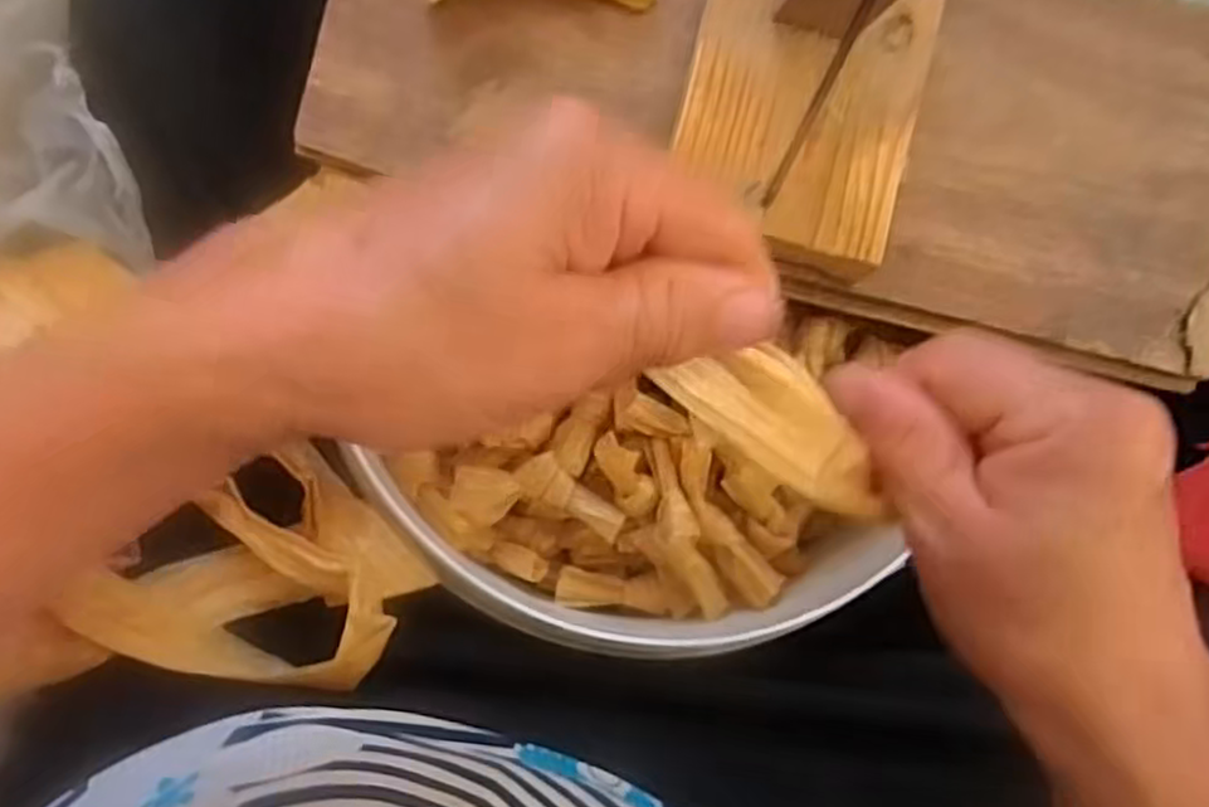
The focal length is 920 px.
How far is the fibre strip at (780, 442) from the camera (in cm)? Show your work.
Endpoints: (707, 357), (875, 519)
Physical size ≈ 6.0 cm
Size in the image = sqrt((875 - 707)^2 + (519 - 357)^2) = 233 px
Distance = focal length * physical size / size in the image = 920 * 6.0 / 233 = 23.7 cm
